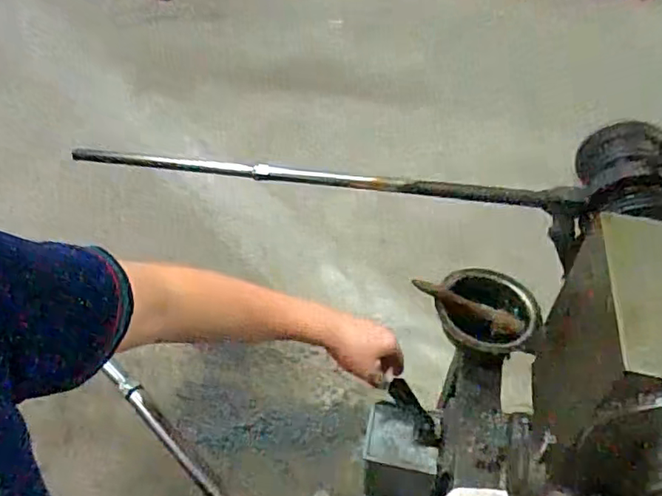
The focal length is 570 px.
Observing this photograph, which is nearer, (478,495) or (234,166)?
(478,495)

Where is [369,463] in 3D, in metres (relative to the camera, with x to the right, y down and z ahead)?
(0.048, 0.270, 0.706)

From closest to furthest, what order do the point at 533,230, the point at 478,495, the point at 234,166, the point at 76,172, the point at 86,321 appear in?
the point at 86,321 < the point at 478,495 < the point at 234,166 < the point at 533,230 < the point at 76,172

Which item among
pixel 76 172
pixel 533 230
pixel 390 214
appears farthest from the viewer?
pixel 76 172

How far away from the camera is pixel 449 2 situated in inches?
13.43

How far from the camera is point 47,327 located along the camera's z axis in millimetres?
373

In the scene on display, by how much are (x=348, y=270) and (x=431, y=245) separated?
29.2 cm

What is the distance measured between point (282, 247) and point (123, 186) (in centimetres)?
59.3

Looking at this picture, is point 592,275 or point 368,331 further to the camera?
point 368,331

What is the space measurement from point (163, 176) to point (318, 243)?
56.7 cm

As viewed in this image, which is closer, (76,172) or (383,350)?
(383,350)

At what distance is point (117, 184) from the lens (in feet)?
6.33

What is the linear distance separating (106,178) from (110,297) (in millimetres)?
1639

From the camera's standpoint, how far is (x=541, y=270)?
151.7 centimetres

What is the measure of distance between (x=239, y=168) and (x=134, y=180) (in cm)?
136.0

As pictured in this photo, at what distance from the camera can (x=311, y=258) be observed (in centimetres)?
185.1

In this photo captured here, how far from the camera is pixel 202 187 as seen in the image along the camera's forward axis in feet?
6.21

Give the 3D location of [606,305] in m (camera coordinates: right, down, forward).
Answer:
(0.260, 0.054, 0.537)

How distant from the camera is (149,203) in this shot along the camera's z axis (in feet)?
6.31

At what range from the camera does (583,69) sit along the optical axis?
559 millimetres

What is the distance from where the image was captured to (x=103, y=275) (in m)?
0.38

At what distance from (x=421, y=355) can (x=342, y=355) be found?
1046mm

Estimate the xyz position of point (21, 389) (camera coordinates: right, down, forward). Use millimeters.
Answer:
(-215, 99, 389)
